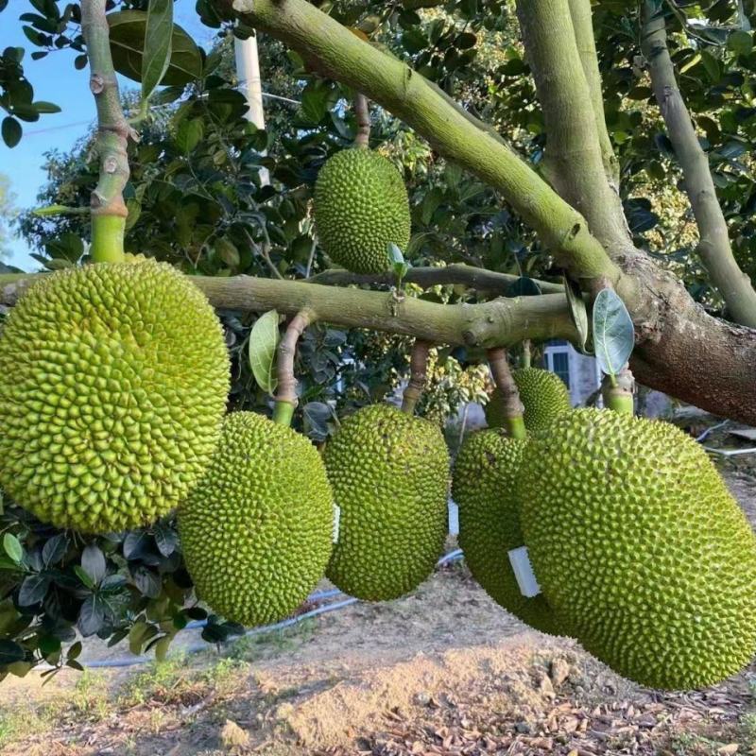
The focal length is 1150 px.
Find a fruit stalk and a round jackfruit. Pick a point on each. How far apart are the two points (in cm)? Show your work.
Fruit stalk: pixel (288, 368), depth ≈ 194.0 cm
Round jackfruit: pixel (257, 522), depth ≈ 181.4 cm
Difference in the image plane ≈ 24.8 cm
Depth difference = 194.0 − 181.4 = 12.6 cm
Total distance = √(difference in the image plane² + depth difference²) = √(24.8² + 12.6²) = 27.8 cm
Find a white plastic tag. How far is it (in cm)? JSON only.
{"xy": [524, 572], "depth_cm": 190.3}
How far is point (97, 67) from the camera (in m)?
1.684
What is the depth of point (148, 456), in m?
1.630
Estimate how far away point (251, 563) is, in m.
1.812
